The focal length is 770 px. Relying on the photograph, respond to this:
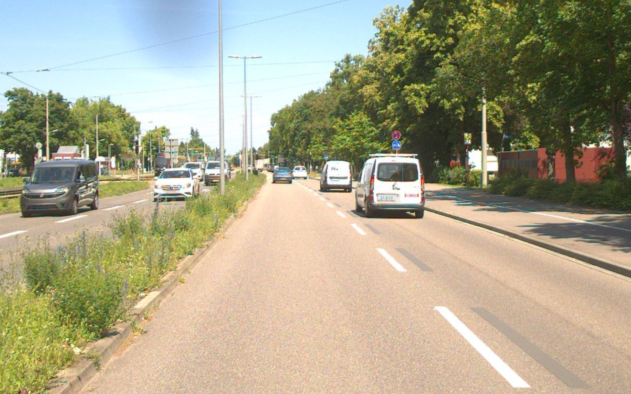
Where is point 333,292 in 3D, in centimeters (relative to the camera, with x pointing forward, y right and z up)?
(959, 23, -112)

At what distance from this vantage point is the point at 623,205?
906 inches

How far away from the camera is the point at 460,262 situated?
12336 mm

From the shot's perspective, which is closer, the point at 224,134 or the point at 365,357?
the point at 365,357

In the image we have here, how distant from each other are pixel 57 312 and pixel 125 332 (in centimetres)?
75

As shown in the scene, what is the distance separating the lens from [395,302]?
895 cm

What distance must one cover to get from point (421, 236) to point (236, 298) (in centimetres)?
826

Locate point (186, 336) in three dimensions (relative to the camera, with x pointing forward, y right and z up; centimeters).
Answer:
(702, -116, -121)

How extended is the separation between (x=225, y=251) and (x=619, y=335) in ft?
26.4

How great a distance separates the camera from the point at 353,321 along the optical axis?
25.3 ft

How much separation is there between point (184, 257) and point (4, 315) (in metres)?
6.02

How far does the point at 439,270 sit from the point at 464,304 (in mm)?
2553

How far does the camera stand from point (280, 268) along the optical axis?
1161 centimetres

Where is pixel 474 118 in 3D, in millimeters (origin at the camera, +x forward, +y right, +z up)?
(56842, 11750, 5556)

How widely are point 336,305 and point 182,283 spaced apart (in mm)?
2399

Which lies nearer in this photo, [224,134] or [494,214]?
[494,214]

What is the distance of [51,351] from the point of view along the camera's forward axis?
5.65 metres

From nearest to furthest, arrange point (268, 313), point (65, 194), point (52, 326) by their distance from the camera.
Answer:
1. point (52, 326)
2. point (268, 313)
3. point (65, 194)

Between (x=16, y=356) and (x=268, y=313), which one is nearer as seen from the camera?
(x=16, y=356)

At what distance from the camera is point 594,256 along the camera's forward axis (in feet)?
41.2

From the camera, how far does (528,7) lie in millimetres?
30507

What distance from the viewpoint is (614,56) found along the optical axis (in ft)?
84.5

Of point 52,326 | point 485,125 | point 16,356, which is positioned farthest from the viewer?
point 485,125
